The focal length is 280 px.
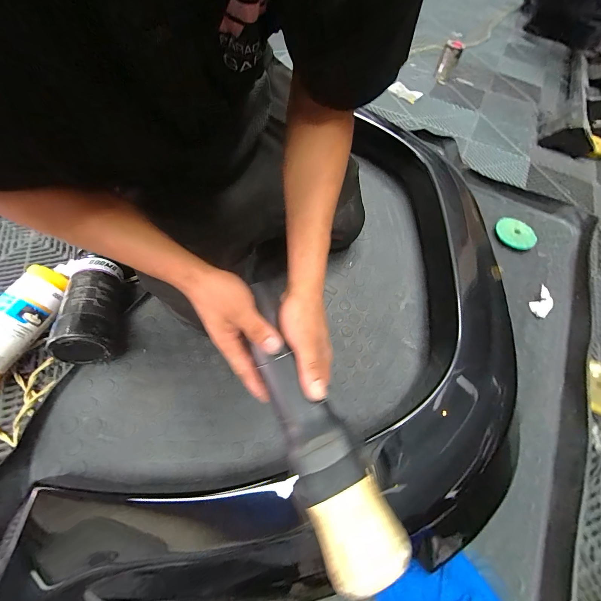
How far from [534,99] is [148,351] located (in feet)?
5.50

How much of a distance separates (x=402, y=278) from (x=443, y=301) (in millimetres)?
118

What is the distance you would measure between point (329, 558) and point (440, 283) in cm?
48.9

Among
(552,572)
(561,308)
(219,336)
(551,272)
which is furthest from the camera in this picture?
(551,272)

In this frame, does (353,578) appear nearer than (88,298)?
Yes

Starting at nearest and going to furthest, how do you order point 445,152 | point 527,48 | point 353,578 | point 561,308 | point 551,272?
point 353,578 < point 561,308 < point 551,272 < point 445,152 < point 527,48

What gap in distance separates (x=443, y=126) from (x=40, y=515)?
133.7 centimetres

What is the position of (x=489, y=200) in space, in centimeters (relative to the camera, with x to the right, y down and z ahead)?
(52.9, -27.9, 78.3)

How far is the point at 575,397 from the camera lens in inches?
19.43

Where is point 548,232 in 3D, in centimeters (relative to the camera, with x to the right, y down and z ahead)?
(65.3, -18.0, 73.9)

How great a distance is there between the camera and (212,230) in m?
0.44

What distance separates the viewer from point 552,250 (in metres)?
0.70

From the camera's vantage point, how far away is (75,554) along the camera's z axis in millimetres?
344

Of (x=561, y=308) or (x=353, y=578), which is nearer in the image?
(x=353, y=578)

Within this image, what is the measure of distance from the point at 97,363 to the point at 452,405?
602 millimetres

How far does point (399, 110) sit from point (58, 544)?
1.35 meters

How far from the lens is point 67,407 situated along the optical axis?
45.6 cm

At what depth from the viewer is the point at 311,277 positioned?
0.31 meters

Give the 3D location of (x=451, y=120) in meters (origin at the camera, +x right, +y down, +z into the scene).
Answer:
(0.544, -0.646, 1.007)

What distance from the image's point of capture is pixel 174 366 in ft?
1.65

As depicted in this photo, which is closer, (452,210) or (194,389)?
(194,389)

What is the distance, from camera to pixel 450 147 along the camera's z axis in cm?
84.7

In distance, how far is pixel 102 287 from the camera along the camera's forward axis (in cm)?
48.2
